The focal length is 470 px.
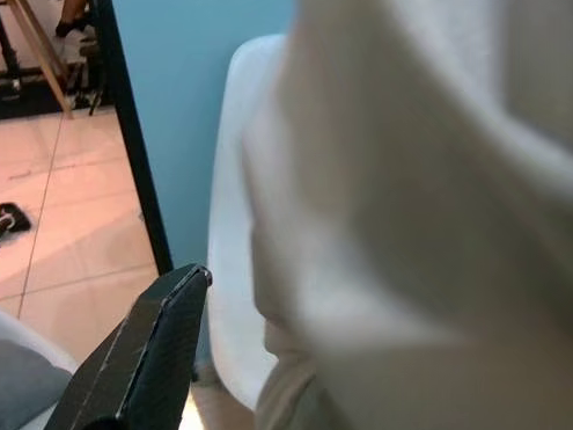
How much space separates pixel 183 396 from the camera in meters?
0.095

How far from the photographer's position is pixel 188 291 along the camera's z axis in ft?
0.334

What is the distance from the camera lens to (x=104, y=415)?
71 mm

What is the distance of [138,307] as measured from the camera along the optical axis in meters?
0.093

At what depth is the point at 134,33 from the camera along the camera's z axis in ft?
2.452

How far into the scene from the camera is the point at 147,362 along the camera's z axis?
0.081 meters

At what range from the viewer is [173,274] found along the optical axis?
0.109 metres

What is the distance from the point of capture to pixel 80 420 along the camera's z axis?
0.233ft

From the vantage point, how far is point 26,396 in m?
0.638

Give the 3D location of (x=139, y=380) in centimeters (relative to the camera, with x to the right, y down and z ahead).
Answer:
(-2.3, 2.6, 7.7)
